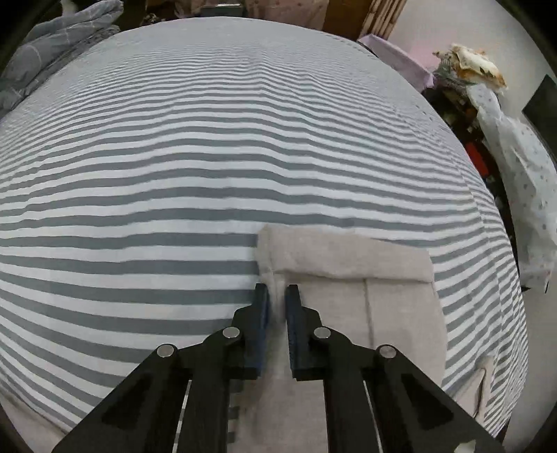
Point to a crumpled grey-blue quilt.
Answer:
[51,45]

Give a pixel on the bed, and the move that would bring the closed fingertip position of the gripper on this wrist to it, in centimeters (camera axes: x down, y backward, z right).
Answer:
[209, 157], offset (-10.1, -3.4, -5.6)

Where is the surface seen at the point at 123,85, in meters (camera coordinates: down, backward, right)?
(-0.223, -0.200, -0.227)

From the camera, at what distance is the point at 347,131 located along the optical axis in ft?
0.730

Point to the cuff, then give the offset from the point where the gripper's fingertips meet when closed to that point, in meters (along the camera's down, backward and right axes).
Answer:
(344, 254), offset (-0.024, -0.017, 0.047)

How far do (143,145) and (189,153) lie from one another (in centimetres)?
5.1

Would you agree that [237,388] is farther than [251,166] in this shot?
No

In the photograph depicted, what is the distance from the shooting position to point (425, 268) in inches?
6.33

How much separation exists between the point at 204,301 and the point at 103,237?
88 millimetres

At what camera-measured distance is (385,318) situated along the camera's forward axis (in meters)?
0.137

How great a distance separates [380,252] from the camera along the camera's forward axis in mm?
154

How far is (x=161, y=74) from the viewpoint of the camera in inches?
8.72

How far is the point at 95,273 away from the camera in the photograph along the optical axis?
0.347ft

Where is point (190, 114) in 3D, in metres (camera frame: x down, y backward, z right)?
(-0.126, -0.185, -0.089)

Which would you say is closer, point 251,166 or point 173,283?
point 173,283

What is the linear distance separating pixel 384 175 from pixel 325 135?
0.076 meters

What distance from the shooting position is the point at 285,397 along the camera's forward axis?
107mm

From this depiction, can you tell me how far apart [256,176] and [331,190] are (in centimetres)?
6.3

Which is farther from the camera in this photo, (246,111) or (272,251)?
(246,111)

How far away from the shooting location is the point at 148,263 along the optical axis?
0.388ft
